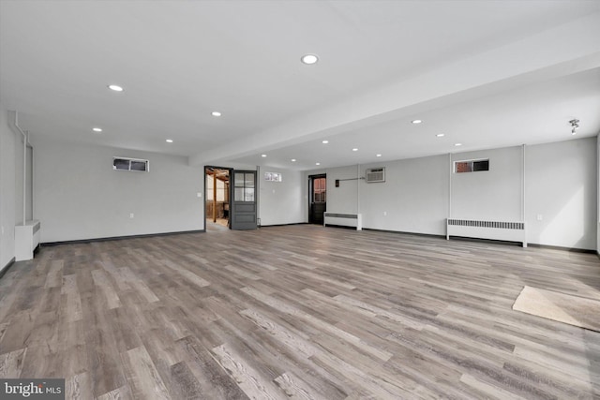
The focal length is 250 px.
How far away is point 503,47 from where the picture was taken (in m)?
2.22

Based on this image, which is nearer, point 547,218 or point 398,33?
point 398,33

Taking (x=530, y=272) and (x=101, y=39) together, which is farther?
(x=530, y=272)

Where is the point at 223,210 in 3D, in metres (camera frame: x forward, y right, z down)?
(13.05, -3.99, 0.54)

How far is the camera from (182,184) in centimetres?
791

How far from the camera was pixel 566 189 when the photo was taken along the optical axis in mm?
5473

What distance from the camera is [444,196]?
23.8 feet

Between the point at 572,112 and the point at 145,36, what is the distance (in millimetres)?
5650

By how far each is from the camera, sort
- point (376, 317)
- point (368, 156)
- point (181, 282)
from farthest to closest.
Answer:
point (368, 156)
point (181, 282)
point (376, 317)

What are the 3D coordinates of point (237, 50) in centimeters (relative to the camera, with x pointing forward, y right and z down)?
(232, -58, -139)

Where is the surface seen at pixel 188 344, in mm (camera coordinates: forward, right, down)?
(1894, -842, 1094)

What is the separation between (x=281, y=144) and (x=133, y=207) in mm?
5020

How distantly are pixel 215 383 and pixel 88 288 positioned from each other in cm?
263

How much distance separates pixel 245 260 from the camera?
4.47 m

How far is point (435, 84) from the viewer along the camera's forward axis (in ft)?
8.63

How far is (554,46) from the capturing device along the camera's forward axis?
6.57 ft

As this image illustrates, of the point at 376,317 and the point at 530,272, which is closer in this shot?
the point at 376,317

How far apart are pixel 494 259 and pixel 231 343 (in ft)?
16.4

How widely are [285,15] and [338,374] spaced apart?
2541mm

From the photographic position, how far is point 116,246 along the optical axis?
5.77 m

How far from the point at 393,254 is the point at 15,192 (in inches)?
278

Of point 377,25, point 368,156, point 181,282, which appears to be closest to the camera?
point 377,25

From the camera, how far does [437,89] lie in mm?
2619
